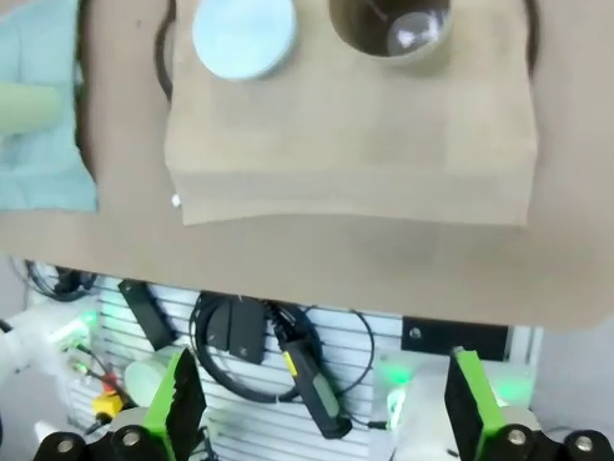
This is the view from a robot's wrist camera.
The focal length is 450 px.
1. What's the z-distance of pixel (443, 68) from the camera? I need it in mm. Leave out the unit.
401
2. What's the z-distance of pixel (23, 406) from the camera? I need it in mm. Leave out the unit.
2475
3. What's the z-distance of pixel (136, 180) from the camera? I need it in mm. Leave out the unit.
576
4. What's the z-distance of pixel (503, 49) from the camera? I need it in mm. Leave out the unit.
374
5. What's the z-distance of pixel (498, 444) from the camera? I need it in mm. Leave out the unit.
86
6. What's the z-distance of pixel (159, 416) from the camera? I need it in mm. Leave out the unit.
102
